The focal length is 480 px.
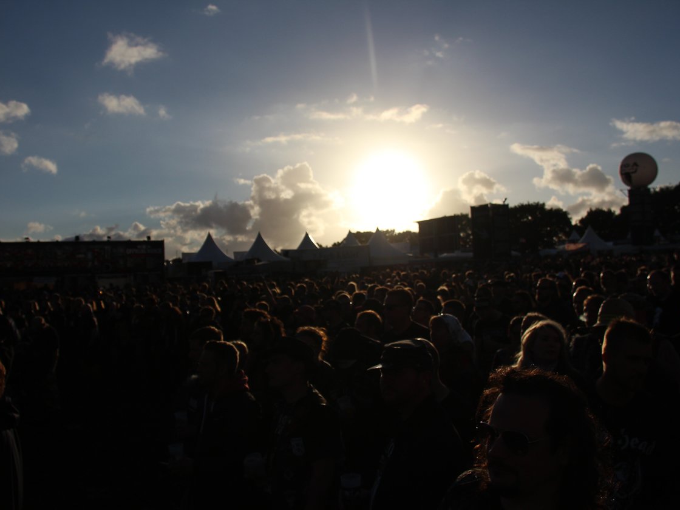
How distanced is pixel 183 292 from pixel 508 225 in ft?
72.6

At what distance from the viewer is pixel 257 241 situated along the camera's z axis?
37.0 m

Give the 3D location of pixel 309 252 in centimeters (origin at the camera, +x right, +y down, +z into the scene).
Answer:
(-198, -14, 3148)

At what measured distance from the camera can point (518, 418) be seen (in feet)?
4.51

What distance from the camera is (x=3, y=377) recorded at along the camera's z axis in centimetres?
262

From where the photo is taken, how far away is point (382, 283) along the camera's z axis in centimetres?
1446

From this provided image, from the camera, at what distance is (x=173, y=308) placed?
9.33 metres

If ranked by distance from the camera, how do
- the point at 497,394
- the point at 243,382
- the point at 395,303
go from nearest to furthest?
the point at 497,394, the point at 243,382, the point at 395,303

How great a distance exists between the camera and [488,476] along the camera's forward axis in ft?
4.83

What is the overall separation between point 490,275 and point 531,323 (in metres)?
13.0

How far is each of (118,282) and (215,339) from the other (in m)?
42.6

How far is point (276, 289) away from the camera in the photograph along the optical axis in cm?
1332

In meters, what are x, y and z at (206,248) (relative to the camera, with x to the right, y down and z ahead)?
(-11.25, -0.53, 40.06)

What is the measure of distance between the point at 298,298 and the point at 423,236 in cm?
2789

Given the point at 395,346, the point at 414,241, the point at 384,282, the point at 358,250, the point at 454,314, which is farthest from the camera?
the point at 414,241

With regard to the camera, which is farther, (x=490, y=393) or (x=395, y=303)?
(x=395, y=303)

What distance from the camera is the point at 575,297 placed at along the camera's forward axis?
6.79m

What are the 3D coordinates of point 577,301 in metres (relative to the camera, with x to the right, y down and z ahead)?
(3.30, 0.65, 6.75)

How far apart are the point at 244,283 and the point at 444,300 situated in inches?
384

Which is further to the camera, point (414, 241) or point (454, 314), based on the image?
point (414, 241)

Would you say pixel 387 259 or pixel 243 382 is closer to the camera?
pixel 243 382

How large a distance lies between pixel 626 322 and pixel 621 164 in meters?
41.4

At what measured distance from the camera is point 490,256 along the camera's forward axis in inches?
1146
